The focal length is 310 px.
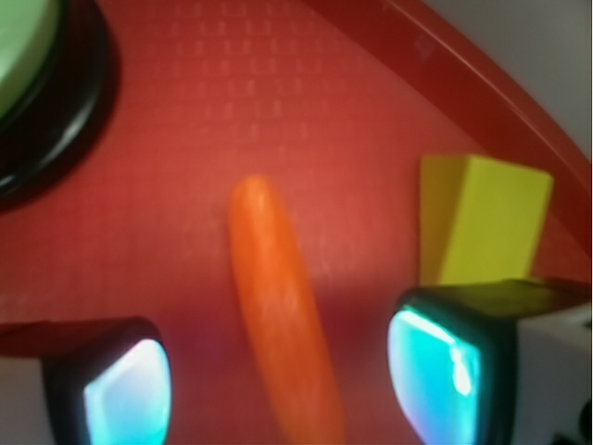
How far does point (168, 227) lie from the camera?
0.281 feet

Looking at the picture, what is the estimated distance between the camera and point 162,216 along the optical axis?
0.086m

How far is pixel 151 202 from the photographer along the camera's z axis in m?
0.086

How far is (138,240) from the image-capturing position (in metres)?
0.084

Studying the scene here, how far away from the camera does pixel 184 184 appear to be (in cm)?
8.8
